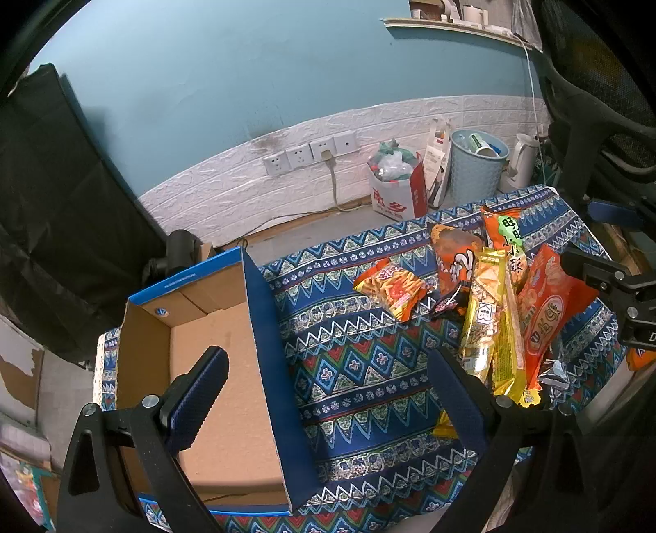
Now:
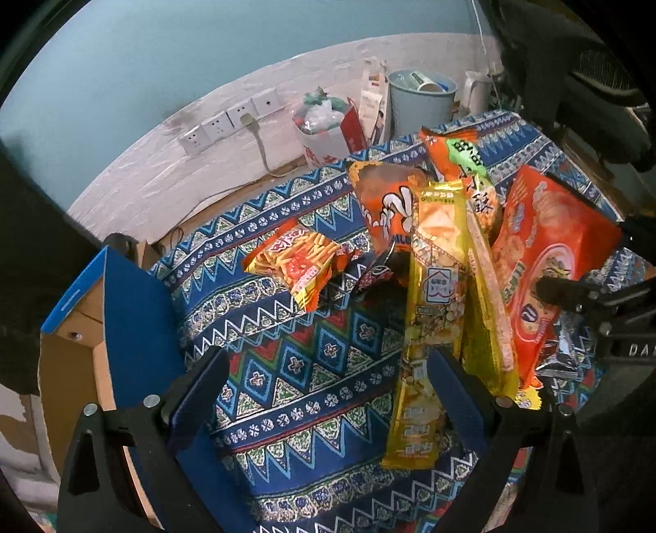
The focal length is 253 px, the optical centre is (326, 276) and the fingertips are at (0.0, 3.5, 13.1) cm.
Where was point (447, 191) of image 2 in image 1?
[496, 257]
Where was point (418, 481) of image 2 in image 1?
[455, 449]
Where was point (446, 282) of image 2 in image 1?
[489, 312]
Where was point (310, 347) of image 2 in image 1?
[393, 348]
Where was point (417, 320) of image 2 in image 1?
[469, 332]
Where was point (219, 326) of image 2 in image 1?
[326, 325]
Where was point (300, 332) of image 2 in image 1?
[387, 337]
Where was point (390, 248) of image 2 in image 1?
[457, 288]
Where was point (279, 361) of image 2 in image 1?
[371, 355]
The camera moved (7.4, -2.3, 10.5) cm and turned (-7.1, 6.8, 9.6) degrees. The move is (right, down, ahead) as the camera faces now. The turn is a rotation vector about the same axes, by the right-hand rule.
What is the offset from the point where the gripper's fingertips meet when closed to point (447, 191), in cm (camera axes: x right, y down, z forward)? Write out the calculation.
Same point in image 1: (496, 257)
Lens distortion: too large to triangulate
Estimated depth: about 16.7 cm
Right of the camera: about 9.2 cm
Down from the camera: about -6.4 cm
From the fingertips = (right, down, depth) - fingertips = (9.2, -6.4, 16.7) - (0.0, 3.5, 13.1) = (9.2, -9.9, 3.6) cm
If I closed now, would that point be between the fingertips? no
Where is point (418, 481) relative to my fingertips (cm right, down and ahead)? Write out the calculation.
Same point in image 1: (455, 449)
Lens distortion: too large to triangulate
Estimated depth: about 14.4 cm
Right of the camera: about 7.5 cm
Down from the camera: about 16.7 cm
From the fingertips = (right, down, depth) - fingertips = (7.5, 16.7, 14.4) - (0.0, 3.5, 13.1) = (7.5, 13.2, 1.3) cm
If I closed now, would that point be between the fingertips? no
